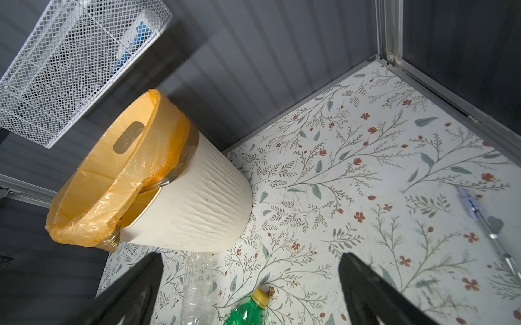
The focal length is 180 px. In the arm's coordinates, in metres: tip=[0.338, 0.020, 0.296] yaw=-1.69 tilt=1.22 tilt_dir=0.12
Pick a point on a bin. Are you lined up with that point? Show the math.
Bin: at (197, 208)
Spot straight below the gripper: (347, 297)
Gap right in the image ~ -0.183 m
Gap up in the image ~ 0.120 m
Image right, in the arm's axes = (cos(yaw), sin(yaw)) = (cos(-1.69), sin(-1.69)) = (-0.119, -0.993)
Image up, in the arm's axes = (-sin(yaw), cos(yaw)) = (0.993, -0.119)
Move = gap right * image right + gap up * image up = -0.183 * (-0.119, -0.993) + 0.120 * (0.993, -0.119) = (0.141, 0.167) m
New position = tip + move = (0.338, 0.020) + (0.141, 0.167) = (0.479, 0.187) m
Length of the move = sqrt(0.141**2 + 0.167**2) = 0.219 m
Lined up (within 0.02 m)? 0.219 >= 0.02, so no
